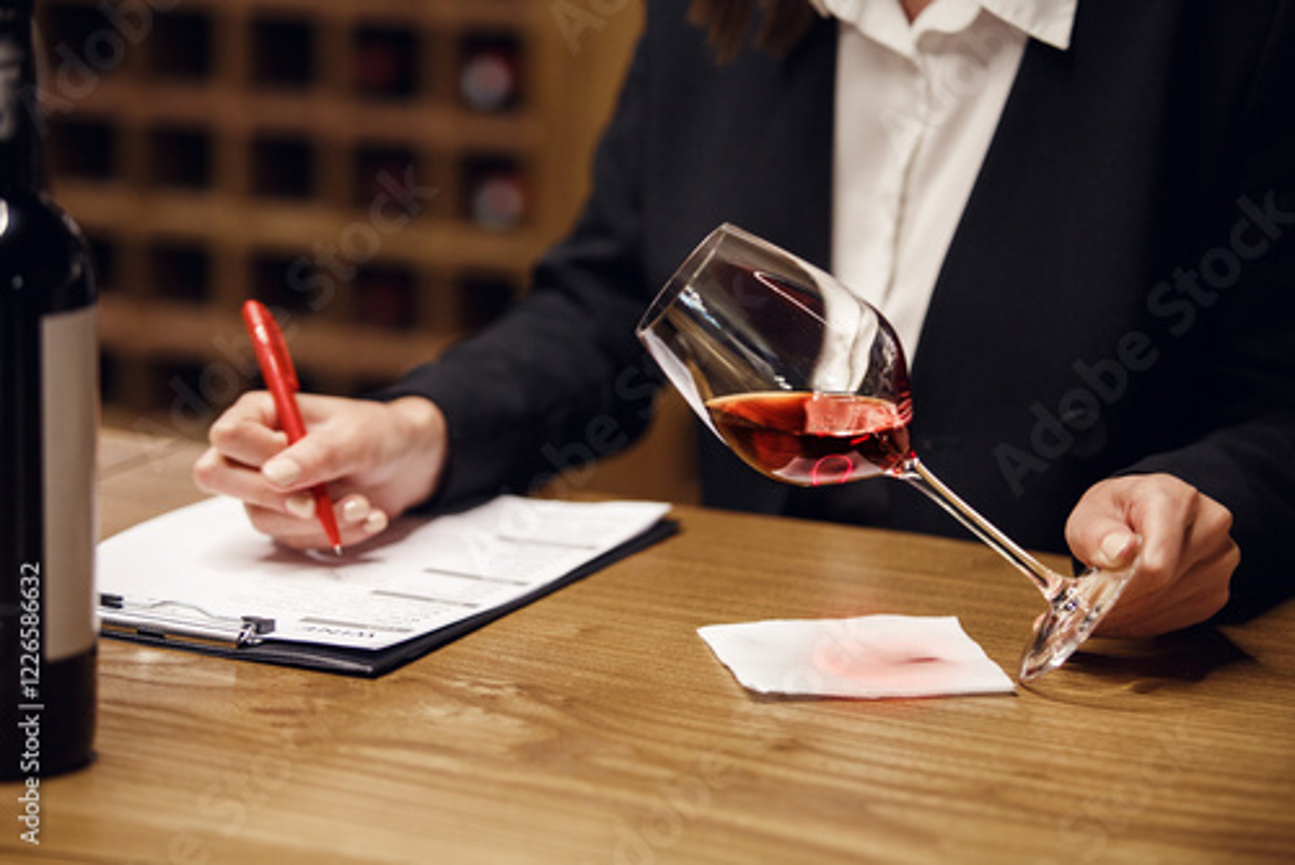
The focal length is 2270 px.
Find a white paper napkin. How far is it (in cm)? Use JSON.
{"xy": [855, 656], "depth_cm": 90.1}
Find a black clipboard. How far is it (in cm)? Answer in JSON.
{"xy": [317, 653], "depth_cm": 88.4}
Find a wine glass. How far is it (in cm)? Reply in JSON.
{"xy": [824, 402], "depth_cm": 90.3}
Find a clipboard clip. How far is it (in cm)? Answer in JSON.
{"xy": [180, 622], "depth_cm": 90.9}
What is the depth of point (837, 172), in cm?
123.1
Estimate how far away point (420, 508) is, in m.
1.11
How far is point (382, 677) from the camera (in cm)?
87.4
